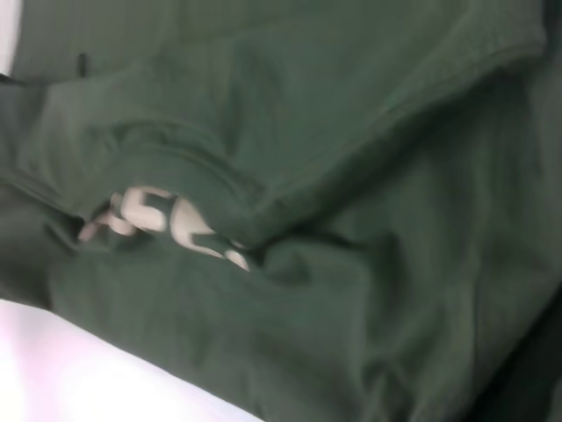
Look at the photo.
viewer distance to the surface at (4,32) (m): 0.586
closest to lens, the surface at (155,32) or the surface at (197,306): surface at (197,306)
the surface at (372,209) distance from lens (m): 0.267
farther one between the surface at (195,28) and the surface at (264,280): surface at (195,28)
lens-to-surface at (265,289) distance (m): 0.297
